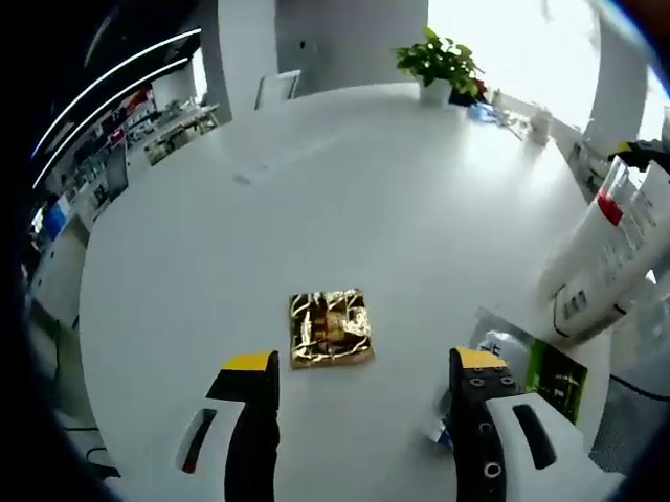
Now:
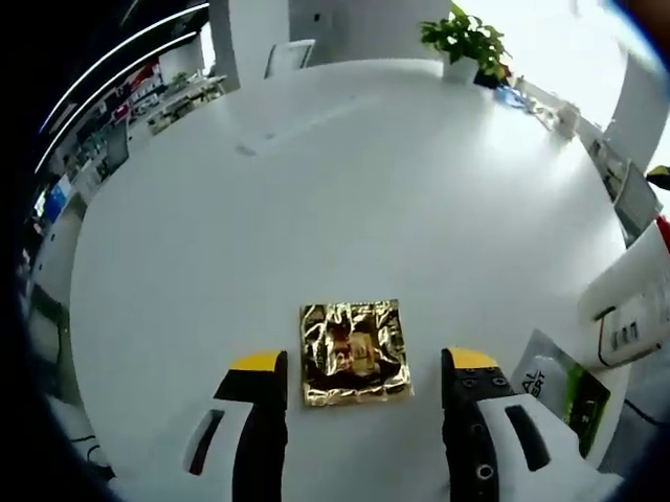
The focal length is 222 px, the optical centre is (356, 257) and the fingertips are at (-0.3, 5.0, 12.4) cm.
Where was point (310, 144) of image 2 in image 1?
[298, 174]
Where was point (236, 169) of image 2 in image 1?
[234, 197]
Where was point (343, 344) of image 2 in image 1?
[321, 320]
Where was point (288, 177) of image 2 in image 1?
[279, 202]
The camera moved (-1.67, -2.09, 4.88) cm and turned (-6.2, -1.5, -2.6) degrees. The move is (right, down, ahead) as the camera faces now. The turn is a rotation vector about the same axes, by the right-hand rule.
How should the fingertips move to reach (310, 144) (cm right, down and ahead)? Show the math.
Match in image 1: (298, 174)
Lens distortion: too large to triangulate
Depth by eye ≈ 24.1 cm
Right of the camera ≈ -5.7 cm
Down from the camera ≈ -13.7 cm
From the fingertips = (right, down, depth) - fingertips = (-5.7, -13.7, 24.1) - (-0.3, 5.0, 12.4) = (-5.4, -18.7, 11.7) cm
Would closing now pinch that exact spot? no
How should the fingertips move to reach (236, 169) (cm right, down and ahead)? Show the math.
Match in image 1: (234, 197)
Lens distortion: too large to triangulate
Depth by eye ≈ 21.9 cm
Right of the camera ≈ -14.3 cm
Down from the camera ≈ -10.3 cm
From the fingertips = (right, down, depth) - fingertips = (-14.3, -10.3, 21.9) - (-0.3, 5.0, 12.4) = (-14.0, -15.3, 9.5) cm
Would closing now pinch that exact spot? no
